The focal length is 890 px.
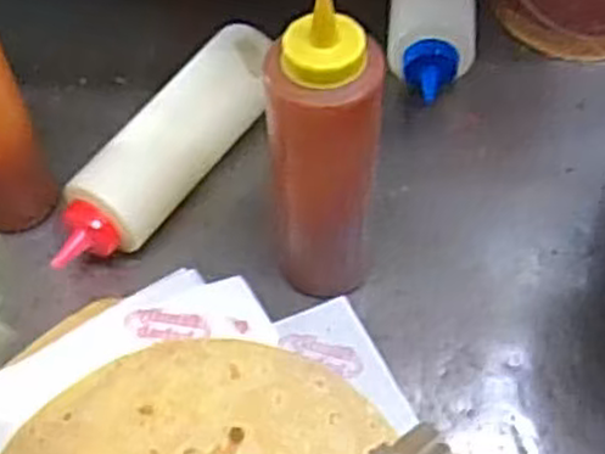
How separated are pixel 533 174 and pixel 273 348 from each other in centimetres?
22.5

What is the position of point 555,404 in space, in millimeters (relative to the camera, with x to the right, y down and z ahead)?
(149, 105, 519)

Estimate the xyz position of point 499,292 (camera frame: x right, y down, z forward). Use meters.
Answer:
(0.126, 0.042, 0.567)

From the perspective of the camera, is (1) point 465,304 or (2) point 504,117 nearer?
(1) point 465,304

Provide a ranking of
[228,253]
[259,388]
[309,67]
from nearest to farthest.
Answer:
[309,67] < [259,388] < [228,253]

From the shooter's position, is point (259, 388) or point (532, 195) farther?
point (532, 195)

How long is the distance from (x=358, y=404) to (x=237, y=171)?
0.637 ft

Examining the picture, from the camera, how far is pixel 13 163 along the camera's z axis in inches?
22.55

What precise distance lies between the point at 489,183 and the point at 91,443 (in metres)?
0.32

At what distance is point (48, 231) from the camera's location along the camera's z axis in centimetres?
61.8

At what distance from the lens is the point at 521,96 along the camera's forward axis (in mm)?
668

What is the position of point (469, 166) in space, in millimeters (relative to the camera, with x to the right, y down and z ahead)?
(116, -41, 627)

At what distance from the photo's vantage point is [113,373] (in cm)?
52.9

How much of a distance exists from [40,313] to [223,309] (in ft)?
0.39

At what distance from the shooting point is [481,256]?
58.4 centimetres

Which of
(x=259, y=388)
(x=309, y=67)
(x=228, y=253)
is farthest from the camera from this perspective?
(x=228, y=253)

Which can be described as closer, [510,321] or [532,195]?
[510,321]

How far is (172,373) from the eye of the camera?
52.7 centimetres

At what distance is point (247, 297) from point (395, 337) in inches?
3.80

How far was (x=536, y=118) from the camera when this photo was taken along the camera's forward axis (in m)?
0.65

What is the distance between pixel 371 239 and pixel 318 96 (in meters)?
0.17

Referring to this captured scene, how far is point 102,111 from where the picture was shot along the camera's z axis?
70.5cm

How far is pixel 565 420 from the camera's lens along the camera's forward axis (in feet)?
1.68
